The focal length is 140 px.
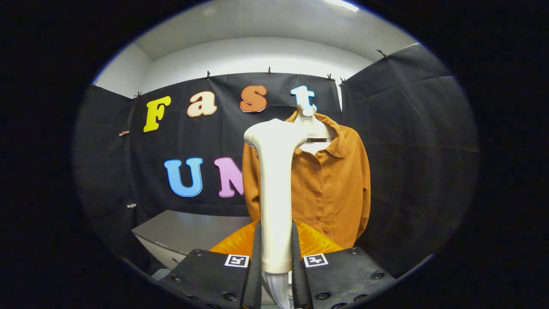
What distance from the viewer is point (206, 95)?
88.4 cm

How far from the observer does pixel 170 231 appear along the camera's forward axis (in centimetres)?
37.7

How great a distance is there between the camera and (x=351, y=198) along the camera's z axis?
437 millimetres

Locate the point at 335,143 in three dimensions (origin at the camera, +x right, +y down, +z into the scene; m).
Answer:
(0.184, -0.061, 0.420)

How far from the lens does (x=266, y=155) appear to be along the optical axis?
145 mm

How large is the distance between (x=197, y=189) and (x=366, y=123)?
1.371 meters

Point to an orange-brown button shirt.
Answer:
(330, 184)

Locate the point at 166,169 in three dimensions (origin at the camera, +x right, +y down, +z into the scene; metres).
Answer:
(-0.844, 0.079, 0.824)

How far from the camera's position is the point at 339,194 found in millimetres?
435

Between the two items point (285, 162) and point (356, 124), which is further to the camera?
point (356, 124)

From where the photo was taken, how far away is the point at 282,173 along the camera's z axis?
14.0 centimetres

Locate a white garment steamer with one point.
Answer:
[275, 188]

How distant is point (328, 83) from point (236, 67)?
33.88 inches

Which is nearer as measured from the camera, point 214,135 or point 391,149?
point 391,149

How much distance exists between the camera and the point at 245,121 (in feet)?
3.182

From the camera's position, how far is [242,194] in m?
0.958

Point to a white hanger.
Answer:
(310, 124)

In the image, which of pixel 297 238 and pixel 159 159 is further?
pixel 159 159

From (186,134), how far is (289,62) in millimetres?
1163

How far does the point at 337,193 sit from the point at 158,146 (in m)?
1.221
